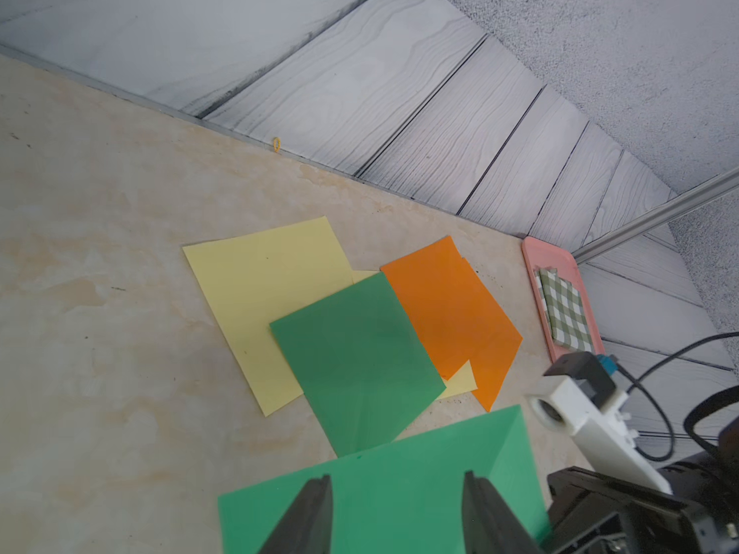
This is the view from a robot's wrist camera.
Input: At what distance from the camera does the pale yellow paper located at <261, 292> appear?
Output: I'd estimate 39.5 centimeters.
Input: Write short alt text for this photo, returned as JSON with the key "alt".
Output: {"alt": "Gripper above overlapping colored paper sheets on a beige tabletop, with a pink tray nearby"}
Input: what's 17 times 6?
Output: 102
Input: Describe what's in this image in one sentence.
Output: A wrist or gripper camera looks down at yellow, orange and green sheets of paper on a beige surface, with a pink tray holding a checked cloth off to the side and another robot arm or gripper at the lower right.
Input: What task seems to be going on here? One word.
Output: Sorting
